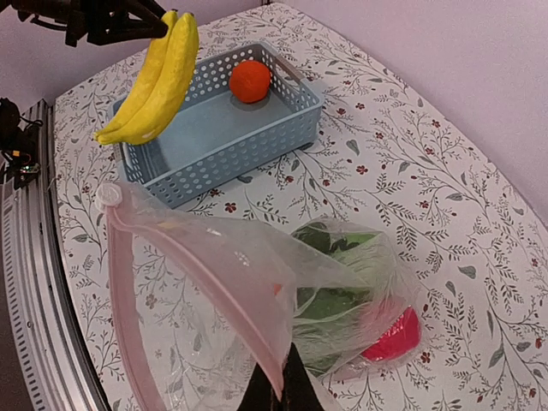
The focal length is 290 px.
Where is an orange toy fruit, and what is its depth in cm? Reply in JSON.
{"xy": [250, 80], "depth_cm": 44.8}
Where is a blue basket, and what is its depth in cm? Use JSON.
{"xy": [248, 143], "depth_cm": 37.2}
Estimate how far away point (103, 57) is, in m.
0.64
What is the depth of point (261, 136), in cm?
37.4
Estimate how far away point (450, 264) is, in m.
0.34
